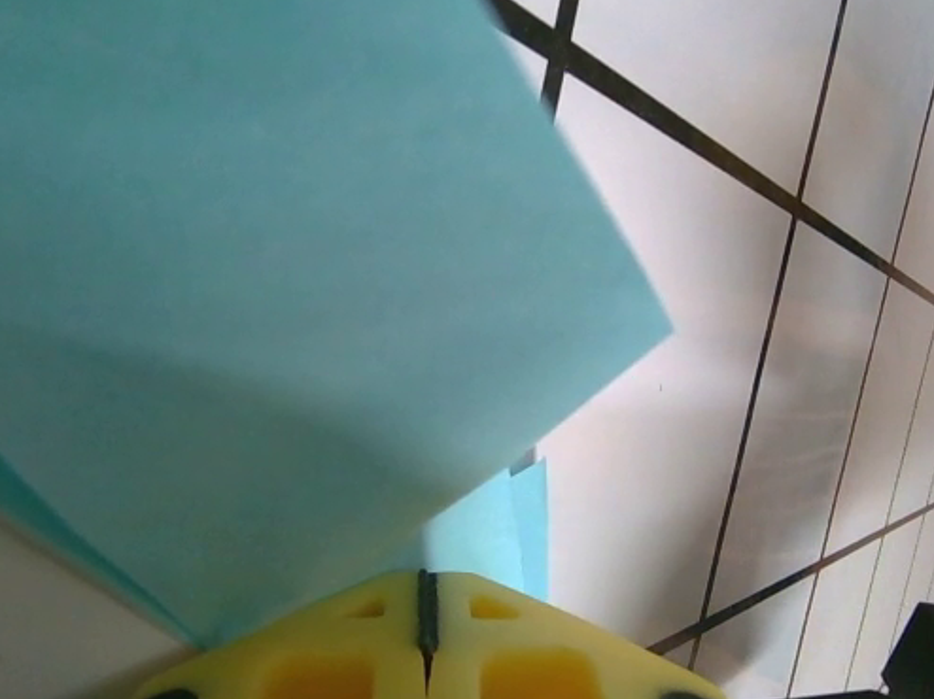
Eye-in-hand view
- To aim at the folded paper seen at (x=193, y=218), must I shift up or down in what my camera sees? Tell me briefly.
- Should be up.
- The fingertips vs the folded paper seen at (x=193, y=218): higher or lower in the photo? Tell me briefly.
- In the photo, the fingertips appear lower than the folded paper seen at (x=193, y=218).
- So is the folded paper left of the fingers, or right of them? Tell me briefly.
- Left for the folded paper.
